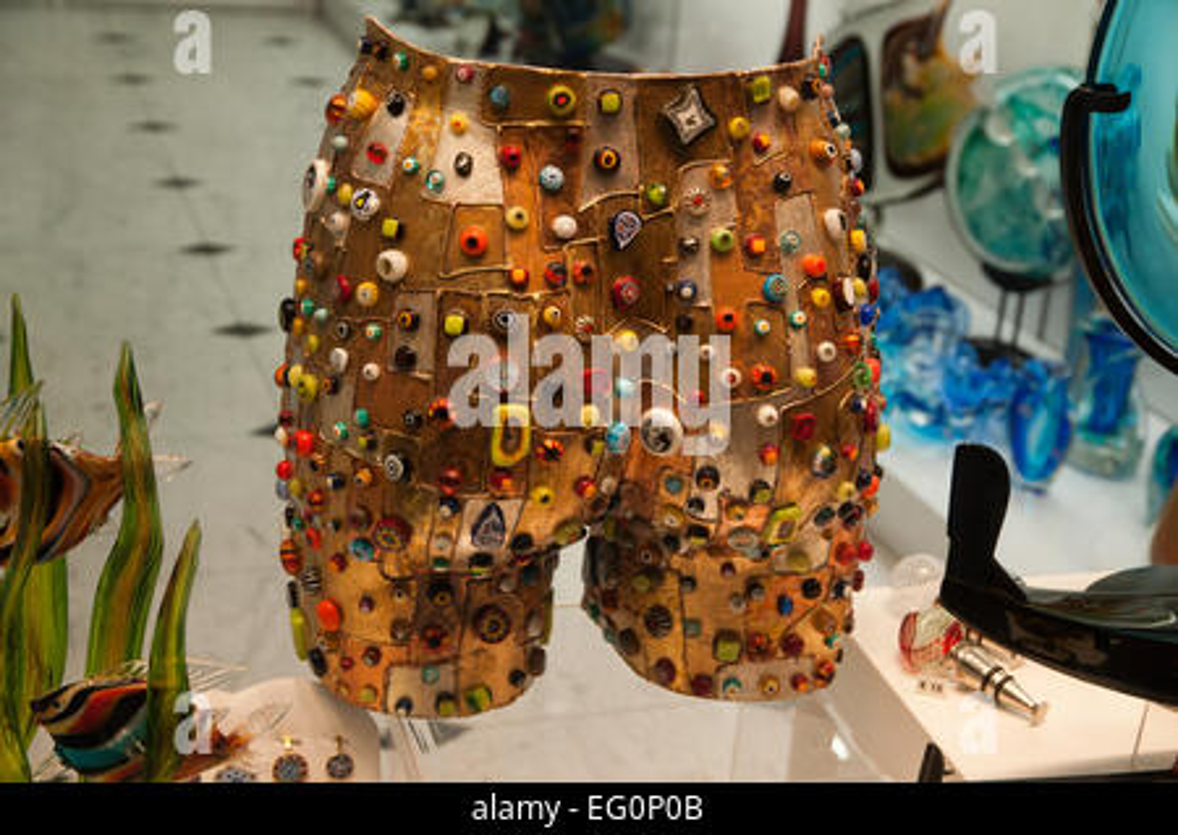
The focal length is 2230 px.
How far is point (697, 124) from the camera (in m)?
1.24
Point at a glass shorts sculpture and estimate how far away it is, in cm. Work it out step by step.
Position in the image: (574, 268)
Opposite edges: (522, 692), (626, 79)
Apparent span = √((626 - 522)² + (692 - 79)²) = 622 px
True span ≈ 35.2 cm
Distance = focal length × true span / apparent span = 2230 × 35.2 / 622 = 126.2 cm
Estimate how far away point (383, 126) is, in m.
1.25
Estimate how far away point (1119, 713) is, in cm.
149.3
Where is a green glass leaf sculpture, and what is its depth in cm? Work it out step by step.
Position in the image: (129, 543)
Opposite edges: (116, 668), (129, 346)
Apparent span = √((129 - 116)² + (668 - 346)²) = 322 px
True span ≈ 18.1 cm
Distance = focal length × true span / apparent span = 2230 × 18.1 / 322 = 125.4 cm
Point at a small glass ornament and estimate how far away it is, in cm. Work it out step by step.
Position in the image: (1106, 404)
Opposite edges: (1103, 315), (1108, 477)
Apparent span = √((1108 - 1103)² + (477 - 315)²) = 162 px
True span ≈ 15.6 cm
Distance = focal length × true span / apparent span = 2230 × 15.6 / 162 = 214.7 cm
